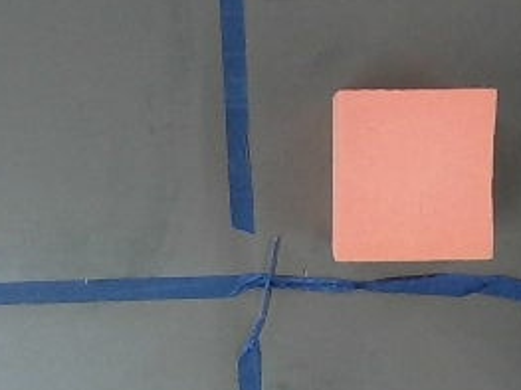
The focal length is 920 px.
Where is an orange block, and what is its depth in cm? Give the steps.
Pixel: (411, 147)
Endpoints: (415, 90), (415, 260)
Span in pixels = 260 - 90 = 170 px
Real span ≈ 6.1 cm
Distance from the camera = focal length × real span / span in pixels = 920 × 6.1 / 170 = 33.0 cm
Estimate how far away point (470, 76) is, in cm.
38.6
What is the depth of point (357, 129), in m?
0.331
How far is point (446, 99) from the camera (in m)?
0.329
